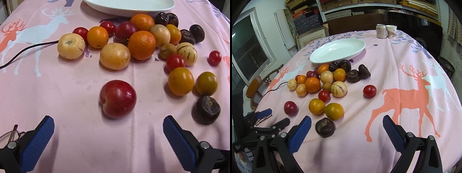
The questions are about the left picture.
How much jaw opening does the red plum seen at (117, 98) require? [millimeters]
38
So how far away from us is the red plum seen at (117, 98) in this picture? [millimeters]
128
How far away does the lone red tomato seen at (214, 58) sit from the point where this was shot? [millimeters]
189
